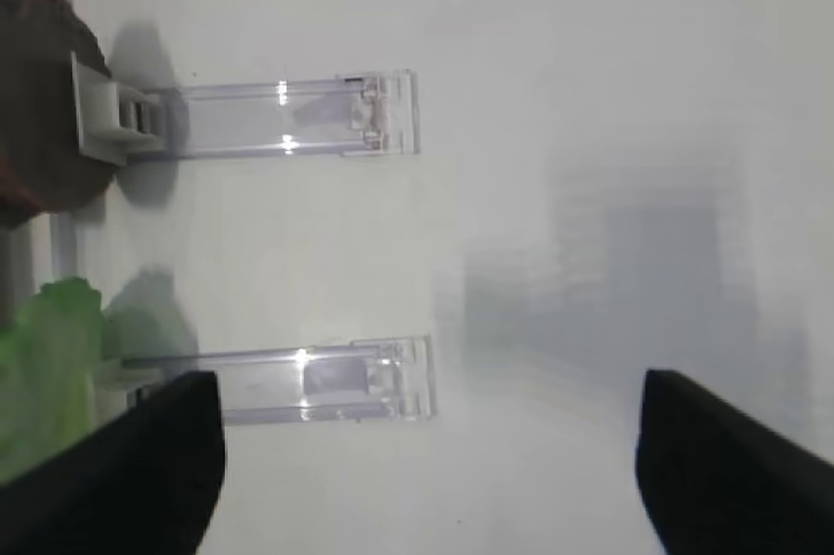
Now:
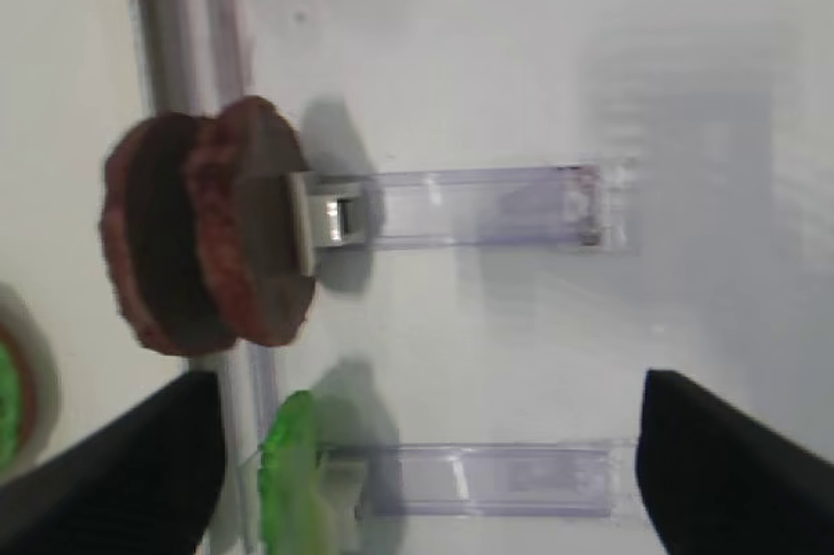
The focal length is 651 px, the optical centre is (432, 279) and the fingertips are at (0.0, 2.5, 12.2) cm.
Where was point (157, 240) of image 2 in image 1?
out of view
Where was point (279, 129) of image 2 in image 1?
[69, 21]
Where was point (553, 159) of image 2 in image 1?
[344, 74]
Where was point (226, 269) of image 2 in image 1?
out of view
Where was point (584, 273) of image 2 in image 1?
[369, 178]
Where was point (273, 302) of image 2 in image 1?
[33, 160]
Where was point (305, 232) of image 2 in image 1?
[77, 113]
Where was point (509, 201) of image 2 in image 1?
[302, 112]
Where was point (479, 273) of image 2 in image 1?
[276, 184]
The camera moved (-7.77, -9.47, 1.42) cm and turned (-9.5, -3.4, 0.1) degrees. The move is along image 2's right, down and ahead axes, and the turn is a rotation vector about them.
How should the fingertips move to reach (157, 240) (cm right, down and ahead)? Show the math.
Same point in image 1: out of view, so can't triangulate
Estimated depth ≈ 21.6 cm
Right of the camera = (x − centre x) × depth ÷ focal length = (157 − 432) × 21.6 ÷ 651 = -9.1 cm
Down from the camera = (y − centre y) × depth ÷ focal length = (240 − 279) × 21.6 ÷ 651 = -1.3 cm
From the fingertips = (right, down, depth) − fingertips = (-9.1, -1.3, 21.6) − (0.0, 2.5, 12.2) = (-9.1, -3.8, 9.4) cm
Between the fingers? no
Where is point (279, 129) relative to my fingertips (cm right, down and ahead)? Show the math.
Same point in image 1: (69, 21)
Lens distortion: small
Corrected for the turn = (69, 21) rotated by (9.5, 3.4, -0.1) degrees = (90, -102)
Parallax in y = -102 − 129 = -231 px
Pixels from centre = -102 − 279 = -381 px
Depth = (focal length × move down − pixels from centre × move ahead) ÷ parallax = (651 × (-9.47) − (-381) × 1.42) ÷ (-231) = (-6164.97 − (-541.02)) ÷ (-231) = -5623.95 ÷ (-231) = 24.3 cm
Right of the camera = (x − centre x) × depth ÷ focal length = (279 − 432) × 24.3 ÷ 651 = -5.7 cm
Down from the camera = (y − centre y) × depth ÷ focal length = (129 − 279) × 24.3 ÷ 651 = -5.6 cm
From the fingertips = (right, down, depth) − fingertips = (-5.7, -5.6, 24.3) − (0.0, 2.5, 12.2) = (-5.7, -8.1, 12.1) cm
Between the fingers? no
